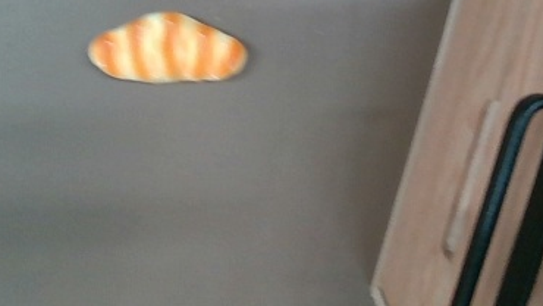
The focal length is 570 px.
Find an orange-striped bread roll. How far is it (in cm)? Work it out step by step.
Position in the image: (162, 47)
Edges: (88, 47), (244, 47)
Size in the image = 244 - 88 = 156 px
True size ~ 13.7 cm
Depth = focal length * true size / size in the image = 570 * 13.7 / 156 = 50.1 cm
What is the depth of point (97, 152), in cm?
54.5
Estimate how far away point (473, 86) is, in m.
0.457
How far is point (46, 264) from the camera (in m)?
0.559
